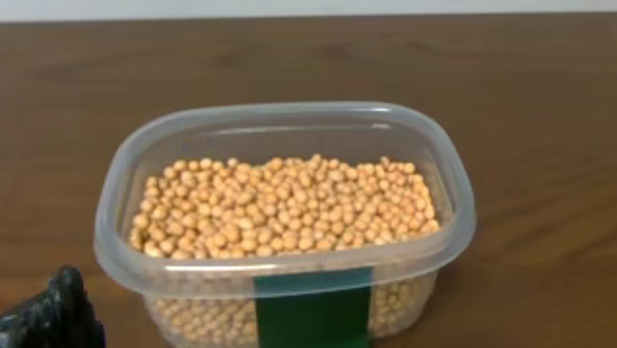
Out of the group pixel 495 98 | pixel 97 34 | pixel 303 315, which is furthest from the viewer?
pixel 97 34

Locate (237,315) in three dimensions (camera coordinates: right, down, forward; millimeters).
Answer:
(-27, 56, 267)

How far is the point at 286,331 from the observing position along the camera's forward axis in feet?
0.90

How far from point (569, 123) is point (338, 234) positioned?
258 mm

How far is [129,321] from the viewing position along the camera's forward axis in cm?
31.9

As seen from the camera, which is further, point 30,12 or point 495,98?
point 30,12

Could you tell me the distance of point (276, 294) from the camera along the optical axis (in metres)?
0.25

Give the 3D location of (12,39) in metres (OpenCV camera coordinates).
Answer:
(-0.253, -0.118, 0.576)

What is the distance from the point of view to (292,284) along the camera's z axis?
24.5 cm

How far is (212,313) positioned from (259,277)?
0.03 meters

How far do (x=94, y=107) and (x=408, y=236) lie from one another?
301 millimetres

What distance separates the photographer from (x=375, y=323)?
0.28 m

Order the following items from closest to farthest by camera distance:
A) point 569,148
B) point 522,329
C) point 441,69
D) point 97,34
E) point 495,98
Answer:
point 522,329
point 569,148
point 495,98
point 441,69
point 97,34

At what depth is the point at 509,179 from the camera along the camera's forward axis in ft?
1.28

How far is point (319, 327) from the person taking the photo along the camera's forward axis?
27.2cm

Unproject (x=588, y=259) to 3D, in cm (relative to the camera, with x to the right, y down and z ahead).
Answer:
(15.4, 4.7, 33.3)

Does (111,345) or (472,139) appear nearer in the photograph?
(111,345)

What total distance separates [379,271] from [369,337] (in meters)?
0.06

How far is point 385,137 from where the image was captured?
0.32m

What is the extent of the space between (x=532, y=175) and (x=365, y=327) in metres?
0.18

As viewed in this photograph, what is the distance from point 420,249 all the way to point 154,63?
0.36 meters

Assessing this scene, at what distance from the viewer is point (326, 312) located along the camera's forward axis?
263 mm

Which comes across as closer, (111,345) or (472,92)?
(111,345)
